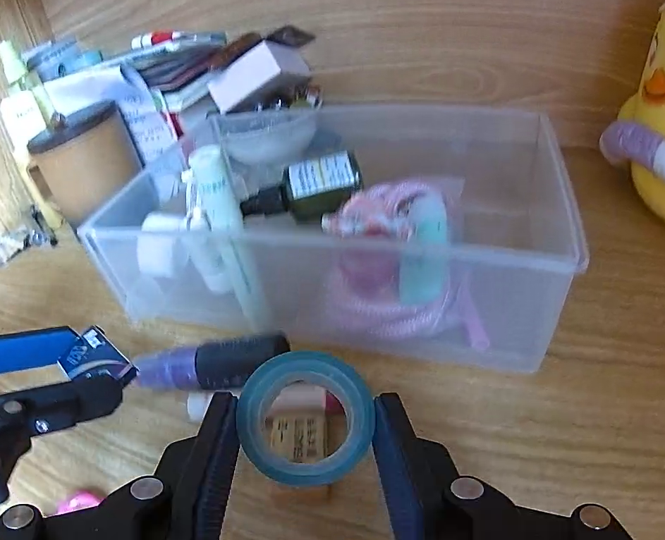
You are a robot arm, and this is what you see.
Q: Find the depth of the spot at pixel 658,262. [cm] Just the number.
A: 23.3
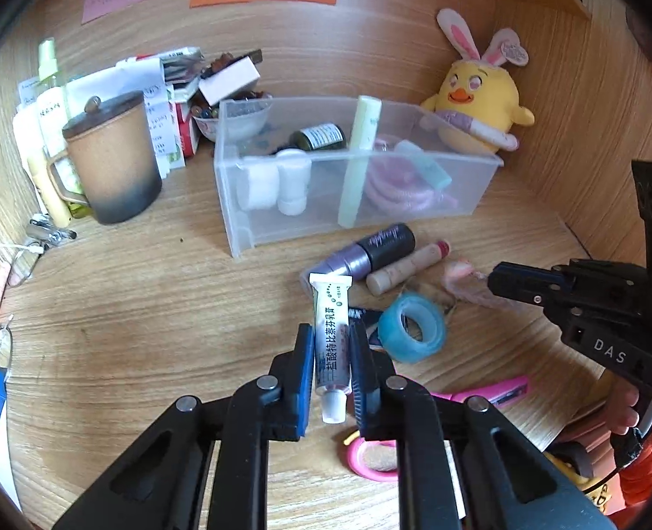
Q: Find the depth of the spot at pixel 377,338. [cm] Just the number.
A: 14.8
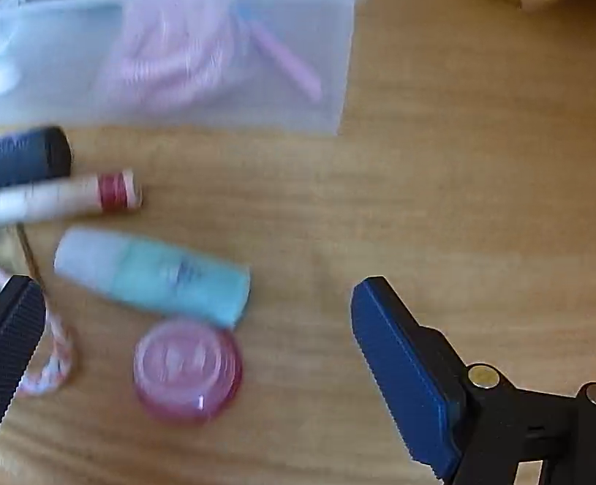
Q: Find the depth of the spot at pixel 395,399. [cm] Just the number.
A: 9.1
